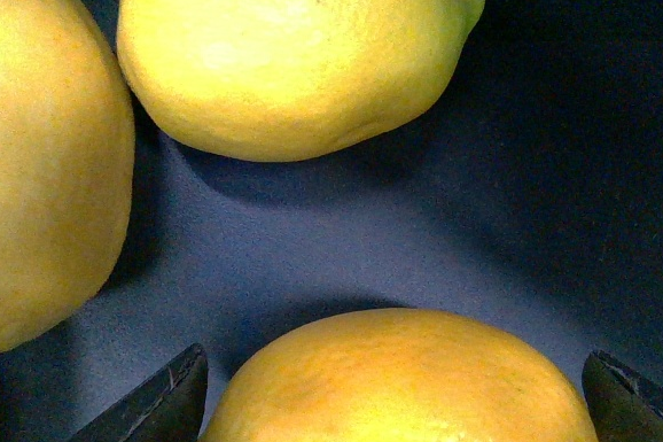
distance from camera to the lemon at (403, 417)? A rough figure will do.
7 centimetres.
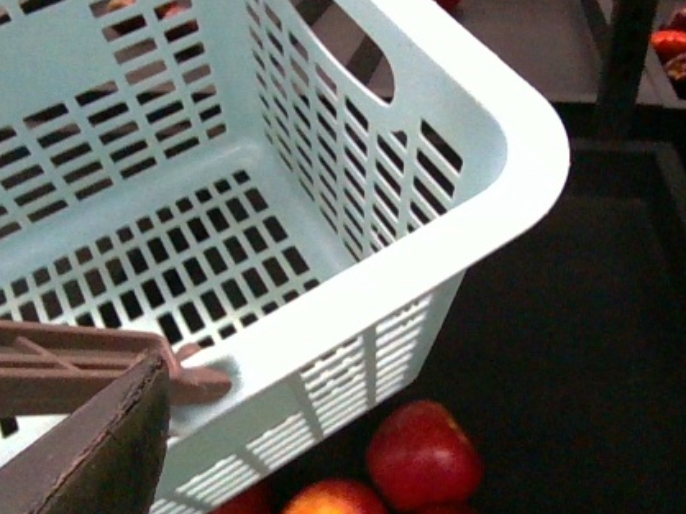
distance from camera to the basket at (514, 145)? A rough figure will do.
19 centimetres.
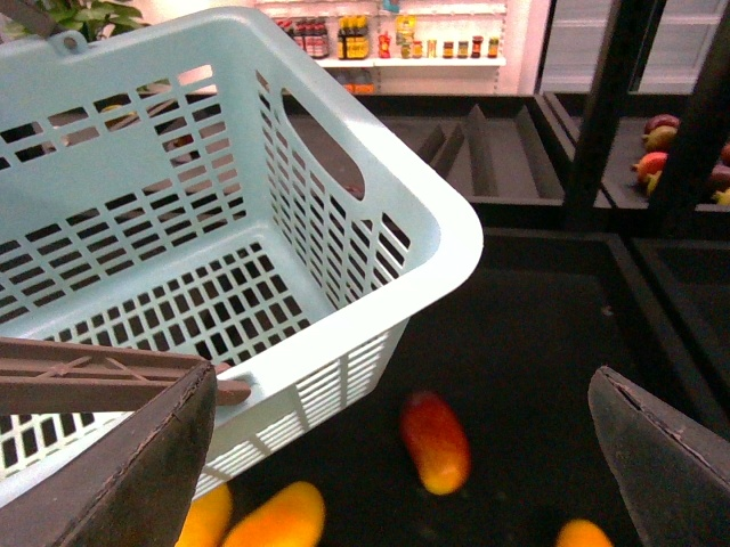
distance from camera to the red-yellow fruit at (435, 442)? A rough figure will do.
46 centimetres.
